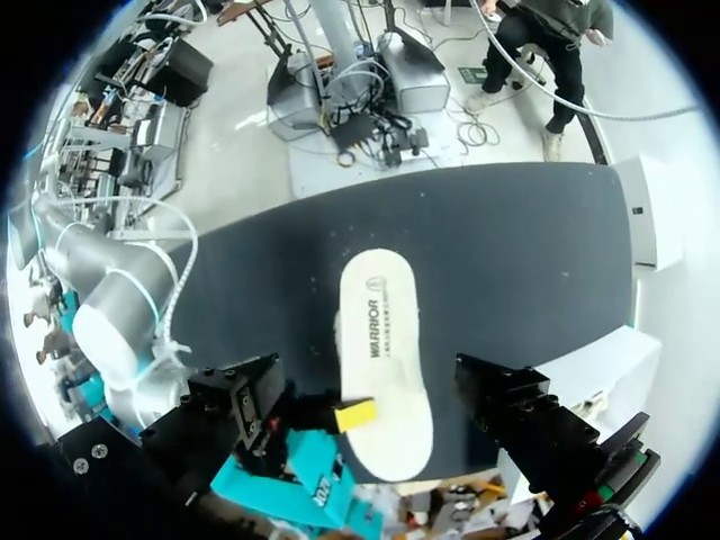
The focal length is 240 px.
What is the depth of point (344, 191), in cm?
36.7
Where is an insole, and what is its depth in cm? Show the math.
Position in the image: (383, 339)
Endpoints: (340, 371), (420, 361)
Span in pixels = sqrt((420 - 340)^2 + (371 - 361)^2) = 81 px
Actual span: about 7.0 cm
Distance from the camera = focal length * actual span / span in pixels = 240 * 7.0 / 81 = 20.7 cm
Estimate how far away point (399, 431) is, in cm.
19.4
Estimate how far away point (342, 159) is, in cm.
99.7
